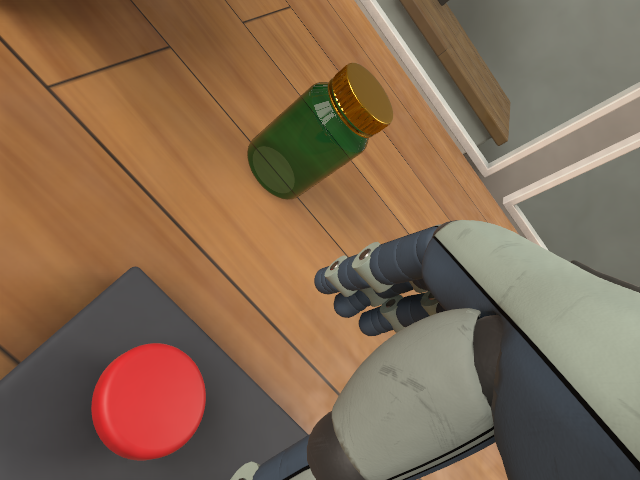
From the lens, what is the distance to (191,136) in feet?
1.246

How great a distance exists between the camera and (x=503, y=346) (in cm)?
7.1

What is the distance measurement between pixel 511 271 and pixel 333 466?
0.171ft

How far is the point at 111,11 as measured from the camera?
0.373 meters

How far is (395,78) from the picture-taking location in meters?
0.808

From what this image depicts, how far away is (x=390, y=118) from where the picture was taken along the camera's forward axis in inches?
14.57

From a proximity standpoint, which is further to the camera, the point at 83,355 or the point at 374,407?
the point at 83,355

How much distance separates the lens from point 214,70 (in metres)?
0.440

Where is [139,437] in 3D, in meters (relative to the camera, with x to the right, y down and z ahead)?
(-0.082, 0.090, 0.196)

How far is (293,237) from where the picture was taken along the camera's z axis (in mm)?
422

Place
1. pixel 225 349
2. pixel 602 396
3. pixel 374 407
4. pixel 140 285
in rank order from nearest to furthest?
1. pixel 602 396
2. pixel 374 407
3. pixel 140 285
4. pixel 225 349

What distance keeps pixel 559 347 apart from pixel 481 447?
0.026 m

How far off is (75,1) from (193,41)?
0.111 m

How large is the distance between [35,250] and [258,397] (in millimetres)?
165

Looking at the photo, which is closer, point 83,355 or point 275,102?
point 83,355

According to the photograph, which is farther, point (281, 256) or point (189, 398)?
point (281, 256)

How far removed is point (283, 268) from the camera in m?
0.394

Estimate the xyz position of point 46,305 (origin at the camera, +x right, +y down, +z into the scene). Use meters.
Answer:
(-0.157, 0.038, 0.247)

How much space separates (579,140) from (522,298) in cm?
226.0

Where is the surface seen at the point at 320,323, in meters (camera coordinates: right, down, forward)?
(0.000, 0.078, 0.400)

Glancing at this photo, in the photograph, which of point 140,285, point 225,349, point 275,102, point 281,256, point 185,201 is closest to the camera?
point 140,285

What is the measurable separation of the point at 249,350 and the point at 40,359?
5.89 inches

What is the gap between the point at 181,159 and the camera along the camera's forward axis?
0.361 metres
